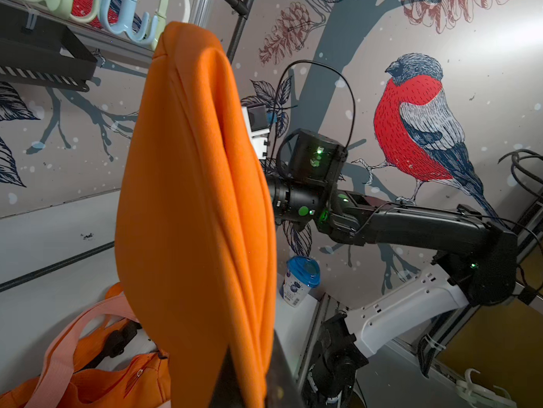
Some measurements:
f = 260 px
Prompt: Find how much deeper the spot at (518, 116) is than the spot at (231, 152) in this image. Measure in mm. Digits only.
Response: 521

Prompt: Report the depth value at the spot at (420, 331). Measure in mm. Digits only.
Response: 795

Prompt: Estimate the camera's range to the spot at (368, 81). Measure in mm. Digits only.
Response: 654

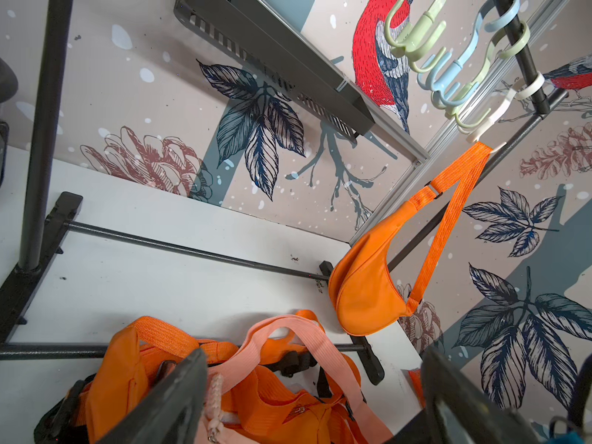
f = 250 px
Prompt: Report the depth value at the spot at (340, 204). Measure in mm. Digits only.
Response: 898

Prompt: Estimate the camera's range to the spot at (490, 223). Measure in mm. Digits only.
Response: 649

